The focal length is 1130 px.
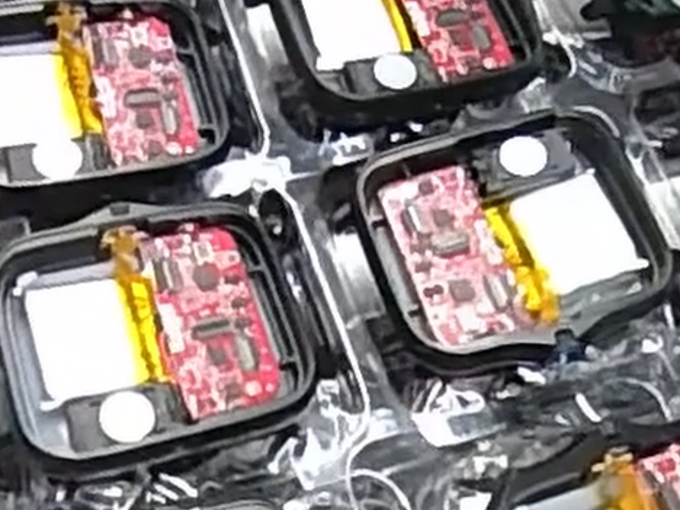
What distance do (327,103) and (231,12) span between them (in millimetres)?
31

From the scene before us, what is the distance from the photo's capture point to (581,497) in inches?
6.20

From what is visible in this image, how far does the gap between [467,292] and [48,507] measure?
6.7cm

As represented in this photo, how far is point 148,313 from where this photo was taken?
0.169 metres

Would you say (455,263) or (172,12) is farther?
(172,12)

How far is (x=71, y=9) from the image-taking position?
0.628 ft

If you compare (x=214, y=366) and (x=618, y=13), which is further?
(x=618, y=13)

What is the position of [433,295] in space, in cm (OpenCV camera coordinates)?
(1.4, 0.6, 17.1)

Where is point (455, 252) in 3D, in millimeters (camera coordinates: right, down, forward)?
(18, 0, 174)

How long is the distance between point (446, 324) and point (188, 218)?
0.043 m

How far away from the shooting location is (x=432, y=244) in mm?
175

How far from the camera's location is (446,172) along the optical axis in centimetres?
18.1

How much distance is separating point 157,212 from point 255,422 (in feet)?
0.121

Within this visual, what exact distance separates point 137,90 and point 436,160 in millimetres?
51

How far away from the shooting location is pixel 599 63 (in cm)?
20.5

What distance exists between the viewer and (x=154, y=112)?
0.187 m

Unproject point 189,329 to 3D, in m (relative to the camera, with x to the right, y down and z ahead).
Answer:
(-0.022, 0.011, 0.168)

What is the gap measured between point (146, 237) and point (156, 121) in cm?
2.4

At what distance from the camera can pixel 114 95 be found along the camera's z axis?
188 mm

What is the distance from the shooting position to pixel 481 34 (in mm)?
198

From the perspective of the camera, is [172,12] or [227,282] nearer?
[227,282]
